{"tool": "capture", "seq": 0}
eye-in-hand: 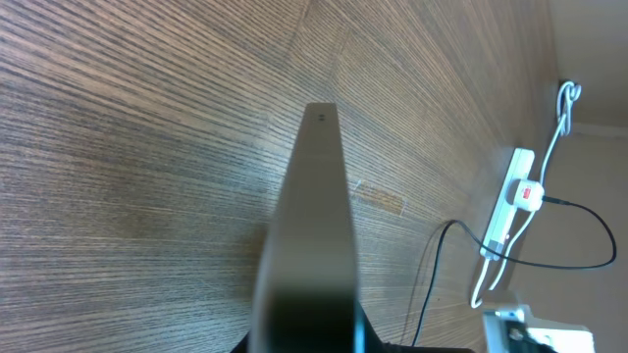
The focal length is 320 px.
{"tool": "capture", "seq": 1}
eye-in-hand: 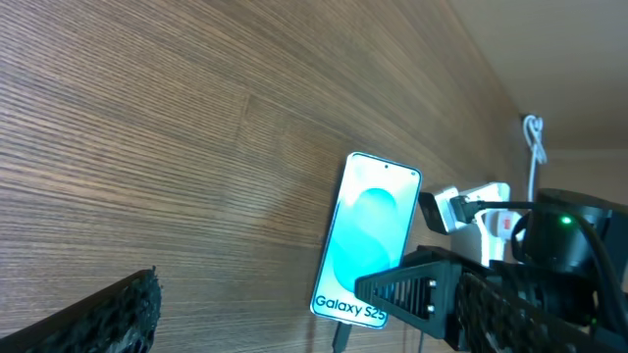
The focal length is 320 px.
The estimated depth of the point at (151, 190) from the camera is 18.9 centimetres.
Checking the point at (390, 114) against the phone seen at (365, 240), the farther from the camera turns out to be the point at (390, 114).
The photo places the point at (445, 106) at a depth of 46.8 centimetres.
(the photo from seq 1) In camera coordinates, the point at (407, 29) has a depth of 39.2 centimetres.
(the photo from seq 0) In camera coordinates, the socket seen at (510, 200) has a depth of 54.8 centimetres.
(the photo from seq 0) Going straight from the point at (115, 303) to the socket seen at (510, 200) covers 59.2 centimetres.
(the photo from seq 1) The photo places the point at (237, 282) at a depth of 23.0 centimetres.
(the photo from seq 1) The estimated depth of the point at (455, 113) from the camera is 49.3 centimetres.
